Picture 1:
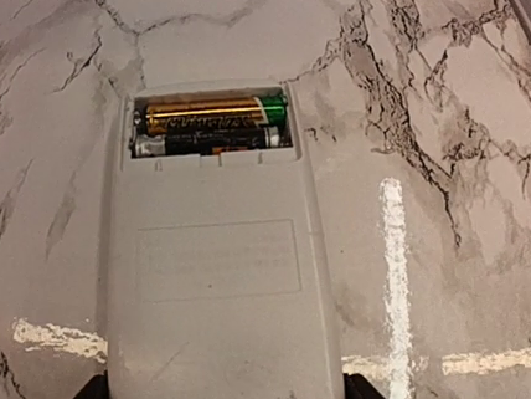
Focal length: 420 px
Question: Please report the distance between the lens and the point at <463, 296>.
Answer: Approx. 11.4 cm.

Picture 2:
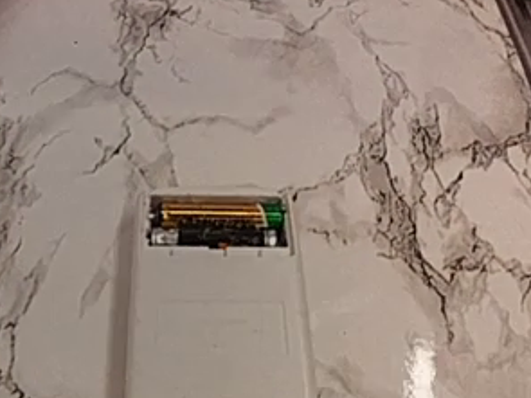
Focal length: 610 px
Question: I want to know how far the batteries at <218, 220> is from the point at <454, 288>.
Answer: Approx. 8.9 cm.

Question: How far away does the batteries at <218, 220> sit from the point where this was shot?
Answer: Approx. 20.0 cm.

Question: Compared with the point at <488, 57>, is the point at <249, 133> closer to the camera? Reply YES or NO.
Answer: YES.

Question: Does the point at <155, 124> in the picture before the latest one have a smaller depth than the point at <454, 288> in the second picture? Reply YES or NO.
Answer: YES.

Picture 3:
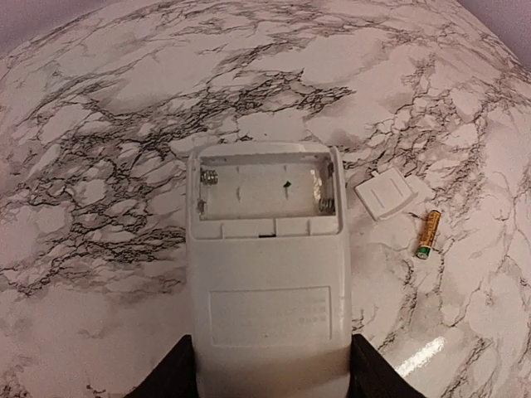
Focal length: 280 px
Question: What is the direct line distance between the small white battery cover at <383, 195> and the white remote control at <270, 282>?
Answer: Approx. 15.9 cm.

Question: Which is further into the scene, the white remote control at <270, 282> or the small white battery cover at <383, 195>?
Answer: The small white battery cover.

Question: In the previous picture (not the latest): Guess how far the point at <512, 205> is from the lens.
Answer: Approx. 24.5 cm.

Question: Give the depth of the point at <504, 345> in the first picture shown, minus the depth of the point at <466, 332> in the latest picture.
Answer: -6.4 cm.

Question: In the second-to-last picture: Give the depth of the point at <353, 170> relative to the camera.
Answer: Approx. 24.5 cm.

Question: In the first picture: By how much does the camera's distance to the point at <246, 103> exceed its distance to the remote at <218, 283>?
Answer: Approx. 2.5 cm.

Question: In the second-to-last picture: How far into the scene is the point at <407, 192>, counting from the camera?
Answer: Approx. 24.1 cm.

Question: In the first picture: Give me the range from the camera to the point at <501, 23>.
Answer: Approx. 16.9 cm.

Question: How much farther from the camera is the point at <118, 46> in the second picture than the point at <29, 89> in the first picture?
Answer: 14.8 cm.

